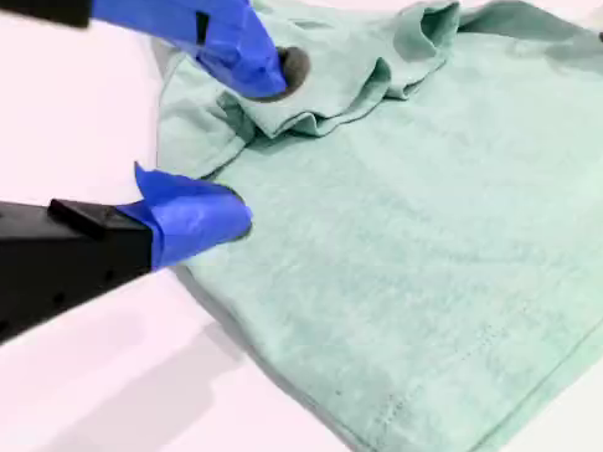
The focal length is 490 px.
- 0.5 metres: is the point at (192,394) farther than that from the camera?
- no
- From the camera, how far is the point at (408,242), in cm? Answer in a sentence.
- Seen from the camera, the point at (408,242) lies at a depth of 23.1 centimetres.
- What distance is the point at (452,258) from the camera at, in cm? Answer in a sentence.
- The camera sees the point at (452,258) at a depth of 22.4 centimetres.
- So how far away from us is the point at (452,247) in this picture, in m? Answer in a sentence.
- The distance between the lens and the point at (452,247) is 0.229 metres.
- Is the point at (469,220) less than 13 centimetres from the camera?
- no
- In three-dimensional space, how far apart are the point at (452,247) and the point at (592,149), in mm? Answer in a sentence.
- The straight-line distance between the point at (452,247) and the point at (592,149) is 114 millimetres.
